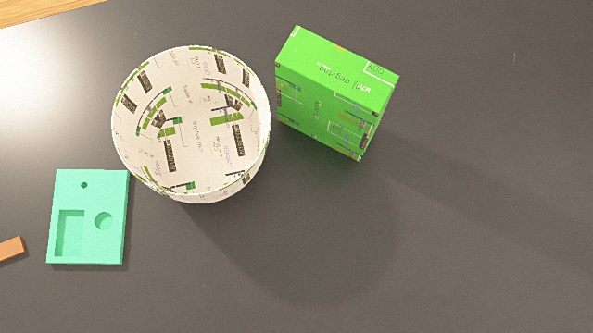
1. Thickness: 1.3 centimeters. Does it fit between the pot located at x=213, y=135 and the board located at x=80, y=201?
yes
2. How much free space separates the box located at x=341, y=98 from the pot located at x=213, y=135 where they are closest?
1.2 centimeters
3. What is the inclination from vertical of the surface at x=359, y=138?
0 degrees
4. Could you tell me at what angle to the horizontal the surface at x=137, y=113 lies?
82 degrees
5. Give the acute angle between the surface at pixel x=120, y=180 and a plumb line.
89 degrees
